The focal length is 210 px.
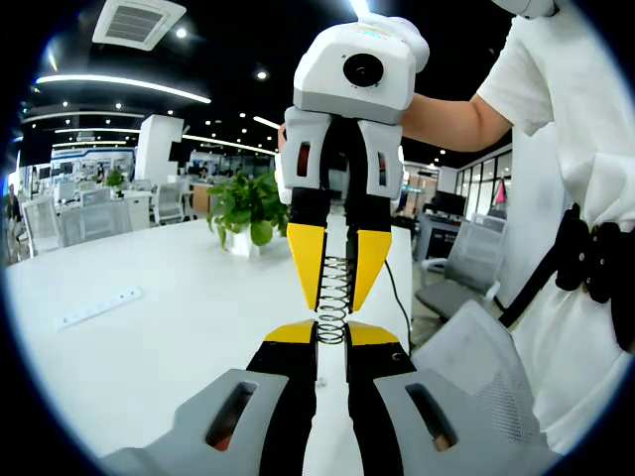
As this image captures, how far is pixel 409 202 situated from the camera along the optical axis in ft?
16.986

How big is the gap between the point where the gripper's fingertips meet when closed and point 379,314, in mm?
402

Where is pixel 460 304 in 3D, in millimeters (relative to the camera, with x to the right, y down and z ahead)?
(894, 478, 1141)

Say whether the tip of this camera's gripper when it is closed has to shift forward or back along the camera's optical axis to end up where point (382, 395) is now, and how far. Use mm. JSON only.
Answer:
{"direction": "back", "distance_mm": 67}

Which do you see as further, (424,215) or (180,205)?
(424,215)

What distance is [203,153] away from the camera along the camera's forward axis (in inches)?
206.11

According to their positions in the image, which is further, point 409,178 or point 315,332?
point 409,178

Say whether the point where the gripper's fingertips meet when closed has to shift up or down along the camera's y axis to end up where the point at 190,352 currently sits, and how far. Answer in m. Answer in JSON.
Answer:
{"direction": "down", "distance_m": 0.142}

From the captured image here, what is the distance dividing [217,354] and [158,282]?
0.313 m

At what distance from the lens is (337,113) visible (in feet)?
0.415

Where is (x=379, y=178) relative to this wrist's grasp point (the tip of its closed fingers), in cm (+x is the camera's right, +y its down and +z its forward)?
(2.9, -9.2, 0.9)

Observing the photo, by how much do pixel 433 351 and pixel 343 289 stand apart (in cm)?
29.4

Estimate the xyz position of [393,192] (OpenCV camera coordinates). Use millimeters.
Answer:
(40, -25, 122)

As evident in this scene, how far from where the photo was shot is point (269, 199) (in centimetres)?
61.8

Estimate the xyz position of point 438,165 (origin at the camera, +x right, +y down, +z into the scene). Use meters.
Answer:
(3.375, -2.073, 5.530)

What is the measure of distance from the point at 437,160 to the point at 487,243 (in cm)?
514.3

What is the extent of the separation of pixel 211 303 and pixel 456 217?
144.92 inches

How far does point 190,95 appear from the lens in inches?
107.89

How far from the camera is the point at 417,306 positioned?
1645mm

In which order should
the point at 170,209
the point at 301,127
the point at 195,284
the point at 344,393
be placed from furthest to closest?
the point at 170,209 > the point at 195,284 > the point at 344,393 > the point at 301,127

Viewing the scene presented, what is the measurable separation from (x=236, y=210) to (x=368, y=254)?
1.943 feet

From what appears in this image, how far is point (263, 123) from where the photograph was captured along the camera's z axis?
5042mm

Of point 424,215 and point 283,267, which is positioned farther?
point 424,215

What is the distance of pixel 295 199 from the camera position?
0.371 ft

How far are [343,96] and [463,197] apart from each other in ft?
11.672

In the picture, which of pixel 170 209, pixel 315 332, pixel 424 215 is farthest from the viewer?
pixel 424 215

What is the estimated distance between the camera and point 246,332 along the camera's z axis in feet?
1.142
